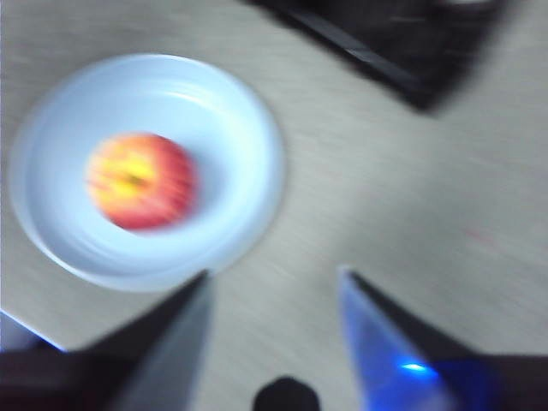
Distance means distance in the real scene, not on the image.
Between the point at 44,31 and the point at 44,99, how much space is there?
71mm

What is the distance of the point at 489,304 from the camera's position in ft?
1.089

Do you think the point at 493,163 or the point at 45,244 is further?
the point at 493,163

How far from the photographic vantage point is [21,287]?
0.970 feet

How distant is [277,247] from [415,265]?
12.0 centimetres

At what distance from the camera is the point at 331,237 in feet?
1.094

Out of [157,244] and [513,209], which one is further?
[513,209]

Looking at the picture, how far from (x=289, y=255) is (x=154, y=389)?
0.247m

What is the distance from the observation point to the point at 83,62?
352mm

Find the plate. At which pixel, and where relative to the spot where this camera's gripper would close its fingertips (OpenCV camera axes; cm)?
(231, 129), offset (-4.4, -9.3, 21.2)

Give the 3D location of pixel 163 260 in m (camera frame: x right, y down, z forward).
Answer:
(-0.094, 0.046, 0.312)

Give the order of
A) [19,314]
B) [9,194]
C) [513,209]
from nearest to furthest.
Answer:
[19,314]
[9,194]
[513,209]

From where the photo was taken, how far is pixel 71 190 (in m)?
0.317

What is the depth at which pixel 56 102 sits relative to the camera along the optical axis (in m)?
0.316

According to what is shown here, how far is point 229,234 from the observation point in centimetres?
32.5

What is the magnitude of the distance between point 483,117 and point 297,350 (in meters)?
0.283

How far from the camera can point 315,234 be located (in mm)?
332

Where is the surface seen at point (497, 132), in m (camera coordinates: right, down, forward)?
(0.210, -0.070, 0.377)
